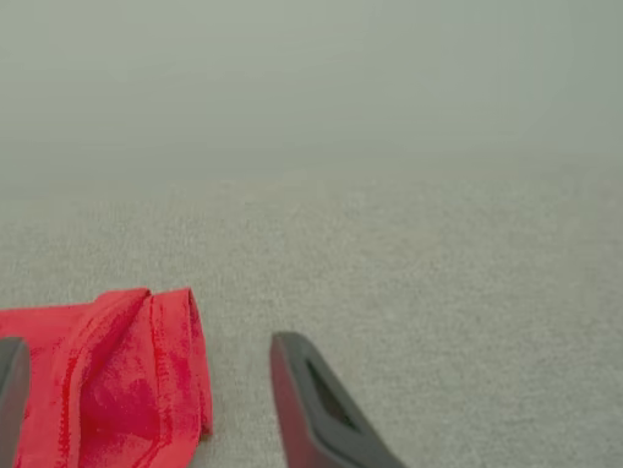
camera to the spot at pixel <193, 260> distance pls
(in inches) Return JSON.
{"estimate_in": 13.4}
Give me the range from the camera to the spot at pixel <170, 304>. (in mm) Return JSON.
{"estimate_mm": 247}
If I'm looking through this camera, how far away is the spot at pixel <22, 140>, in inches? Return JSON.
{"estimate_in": 26.8}
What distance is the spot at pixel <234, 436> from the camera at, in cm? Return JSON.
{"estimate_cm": 23.2}
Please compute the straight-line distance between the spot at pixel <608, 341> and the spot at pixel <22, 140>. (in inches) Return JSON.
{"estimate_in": 24.4}
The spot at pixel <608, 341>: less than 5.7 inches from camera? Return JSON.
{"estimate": false}
